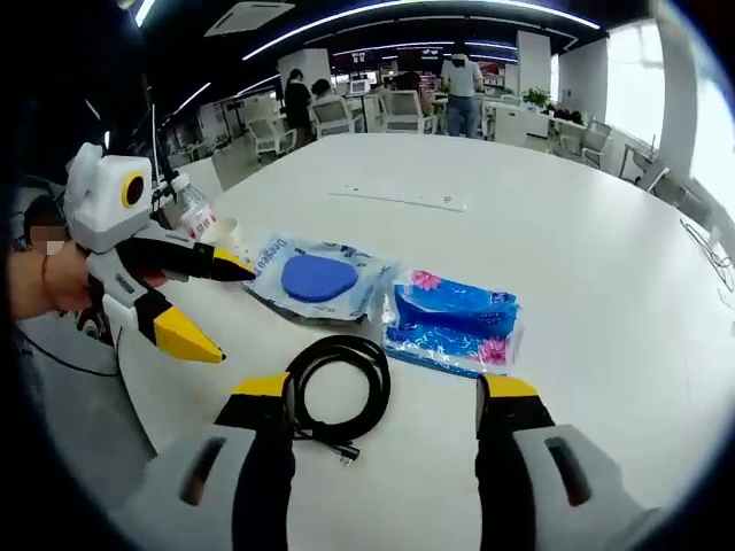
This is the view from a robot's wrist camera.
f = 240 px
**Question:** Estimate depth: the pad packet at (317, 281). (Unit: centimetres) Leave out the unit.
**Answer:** 30.3

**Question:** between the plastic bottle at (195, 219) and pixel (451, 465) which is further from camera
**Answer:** plastic bottle at (195, 219)

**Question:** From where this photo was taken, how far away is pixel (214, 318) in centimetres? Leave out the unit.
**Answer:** 28.2

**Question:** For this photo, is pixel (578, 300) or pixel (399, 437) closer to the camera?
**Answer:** pixel (399, 437)

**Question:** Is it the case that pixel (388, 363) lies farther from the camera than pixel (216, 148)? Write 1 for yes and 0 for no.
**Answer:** 0

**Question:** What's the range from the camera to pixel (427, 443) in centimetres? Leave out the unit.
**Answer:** 16.1

